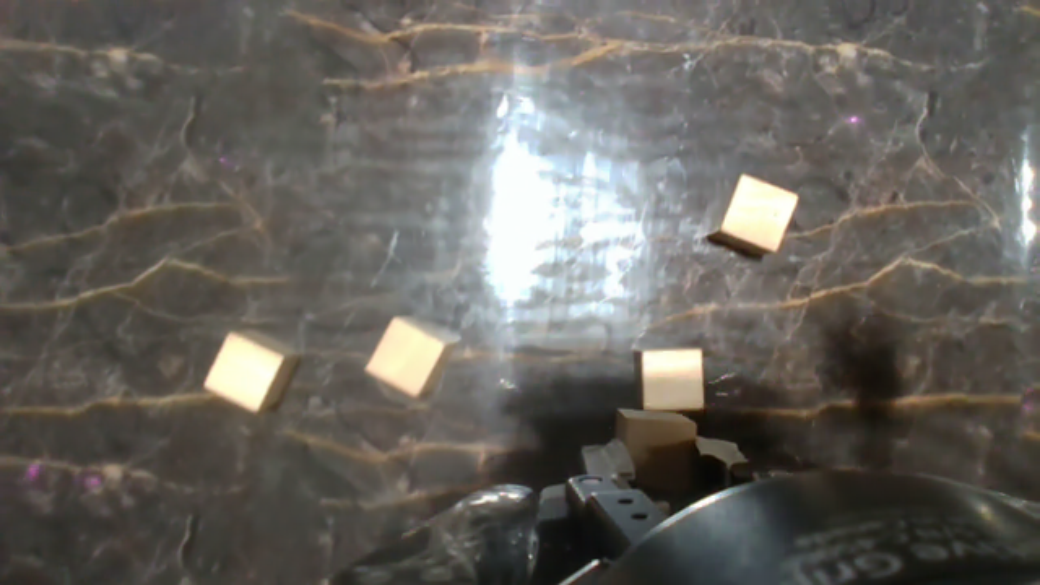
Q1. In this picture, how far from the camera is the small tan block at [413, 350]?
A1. About 9.4 inches

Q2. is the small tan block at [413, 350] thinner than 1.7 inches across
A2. Yes

